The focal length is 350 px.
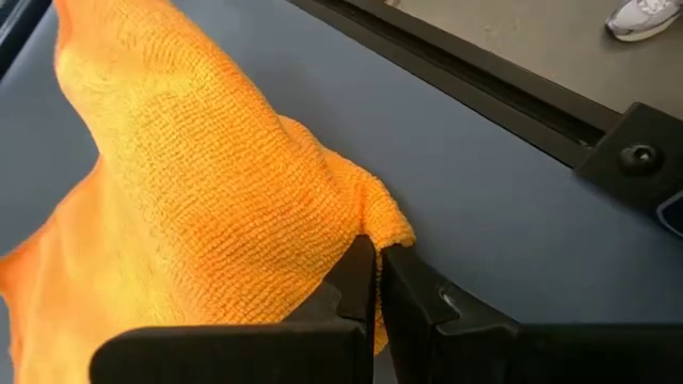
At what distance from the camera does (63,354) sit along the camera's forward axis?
16.5cm

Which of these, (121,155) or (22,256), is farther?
(22,256)

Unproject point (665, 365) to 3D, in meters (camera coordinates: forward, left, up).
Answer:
(0.036, -0.033, -0.018)

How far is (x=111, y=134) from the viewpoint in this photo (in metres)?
0.125

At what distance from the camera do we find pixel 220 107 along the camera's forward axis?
122 mm

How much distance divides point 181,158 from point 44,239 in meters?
0.132

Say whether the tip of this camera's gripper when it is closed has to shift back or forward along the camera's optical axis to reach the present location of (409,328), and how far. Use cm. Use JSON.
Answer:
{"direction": "back", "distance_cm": 3.8}

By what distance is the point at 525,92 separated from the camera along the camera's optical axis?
4.40 inches

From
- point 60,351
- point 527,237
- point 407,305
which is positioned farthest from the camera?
point 60,351

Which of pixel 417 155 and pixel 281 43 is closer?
pixel 417 155

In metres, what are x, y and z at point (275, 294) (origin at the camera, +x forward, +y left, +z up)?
(0.103, 0.021, -0.030)

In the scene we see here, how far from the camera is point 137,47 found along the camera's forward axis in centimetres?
13.2

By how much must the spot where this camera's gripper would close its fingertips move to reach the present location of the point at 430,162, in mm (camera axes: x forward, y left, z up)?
(10, -20, 30)

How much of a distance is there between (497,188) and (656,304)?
0.046 meters

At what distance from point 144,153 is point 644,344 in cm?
13.2

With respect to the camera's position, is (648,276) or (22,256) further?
(22,256)

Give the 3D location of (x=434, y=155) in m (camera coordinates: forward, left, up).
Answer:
(0.120, -0.031, 0.014)

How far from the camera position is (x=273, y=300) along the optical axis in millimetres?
103

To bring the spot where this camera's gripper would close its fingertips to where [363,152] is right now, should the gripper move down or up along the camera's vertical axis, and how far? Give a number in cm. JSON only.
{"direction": "up", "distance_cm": 3.6}

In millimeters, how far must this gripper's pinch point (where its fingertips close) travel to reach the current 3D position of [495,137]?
55

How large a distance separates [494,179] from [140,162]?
0.117 metres

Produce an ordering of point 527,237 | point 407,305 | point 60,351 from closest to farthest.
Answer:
point 407,305, point 527,237, point 60,351

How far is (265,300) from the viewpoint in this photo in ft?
0.337

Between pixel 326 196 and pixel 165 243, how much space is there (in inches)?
2.08

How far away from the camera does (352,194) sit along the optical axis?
0.119m

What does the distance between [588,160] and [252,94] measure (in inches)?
4.34

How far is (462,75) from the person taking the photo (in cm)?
12.5
